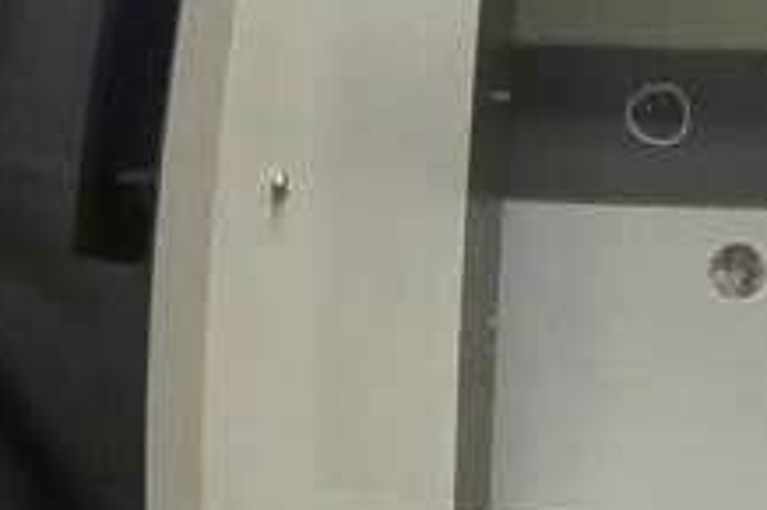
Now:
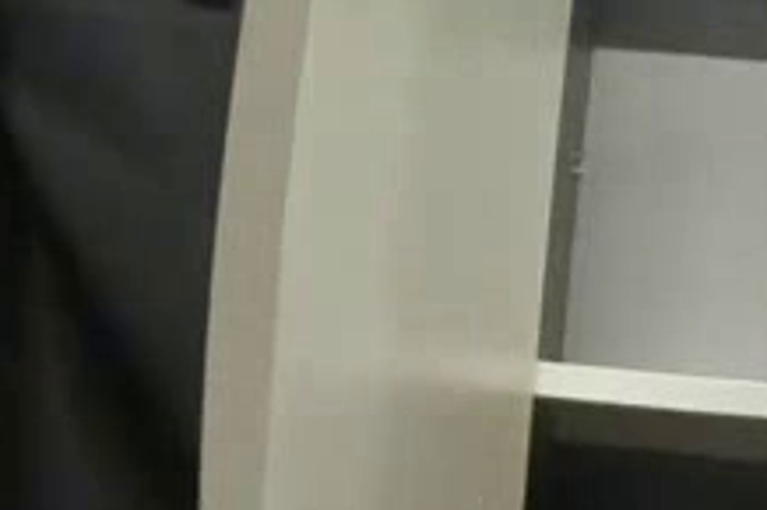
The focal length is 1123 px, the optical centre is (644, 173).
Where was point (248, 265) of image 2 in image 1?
[182, 505]
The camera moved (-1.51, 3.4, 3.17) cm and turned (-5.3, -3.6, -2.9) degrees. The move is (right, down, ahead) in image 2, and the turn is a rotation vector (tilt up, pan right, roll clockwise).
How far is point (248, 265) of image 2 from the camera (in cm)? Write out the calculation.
Match in image 1: (182, 505)
Lens distortion: too large to triangulate
Depth ≈ 18.2 cm
